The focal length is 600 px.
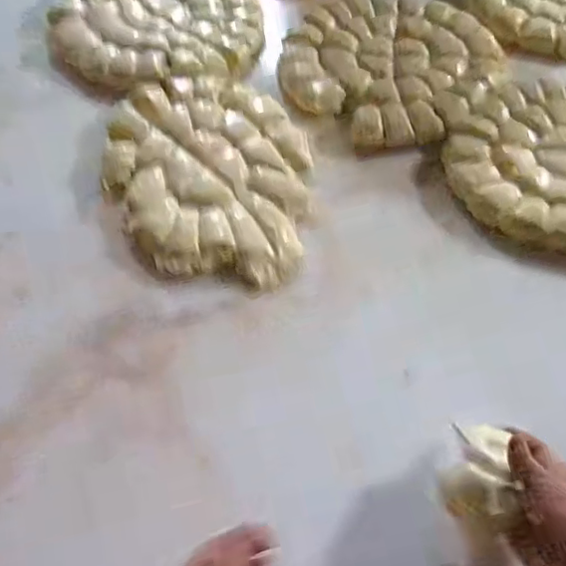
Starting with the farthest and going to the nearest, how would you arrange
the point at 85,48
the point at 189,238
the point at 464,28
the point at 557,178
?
the point at 464,28 → the point at 85,48 → the point at 557,178 → the point at 189,238

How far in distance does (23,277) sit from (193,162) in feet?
0.719

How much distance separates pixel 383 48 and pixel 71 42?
403 millimetres

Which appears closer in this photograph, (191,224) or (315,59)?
(191,224)

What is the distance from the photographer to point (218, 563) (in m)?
0.401

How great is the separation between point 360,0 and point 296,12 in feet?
0.300

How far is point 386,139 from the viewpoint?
2.313ft

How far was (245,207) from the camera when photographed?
0.649 m

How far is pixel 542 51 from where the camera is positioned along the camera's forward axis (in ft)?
2.686

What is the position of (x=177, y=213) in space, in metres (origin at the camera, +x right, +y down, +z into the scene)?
(-0.112, -0.074, 0.629)

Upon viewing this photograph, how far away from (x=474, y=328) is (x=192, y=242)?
0.309 metres

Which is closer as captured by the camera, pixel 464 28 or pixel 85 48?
pixel 85 48

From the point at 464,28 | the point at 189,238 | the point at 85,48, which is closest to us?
the point at 189,238

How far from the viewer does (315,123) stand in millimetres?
724

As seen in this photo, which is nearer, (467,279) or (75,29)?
(467,279)

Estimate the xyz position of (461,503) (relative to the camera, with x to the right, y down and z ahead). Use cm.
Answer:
(13.6, 16.8, 46.0)

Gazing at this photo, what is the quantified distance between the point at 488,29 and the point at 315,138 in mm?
340

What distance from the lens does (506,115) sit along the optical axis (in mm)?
727

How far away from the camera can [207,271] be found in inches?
23.69

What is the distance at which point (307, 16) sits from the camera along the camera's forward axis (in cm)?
83.2

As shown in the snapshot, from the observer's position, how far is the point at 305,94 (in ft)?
2.445

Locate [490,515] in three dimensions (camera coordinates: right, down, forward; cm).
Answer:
(15.6, 17.4, 45.3)

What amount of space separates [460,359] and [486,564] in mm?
218
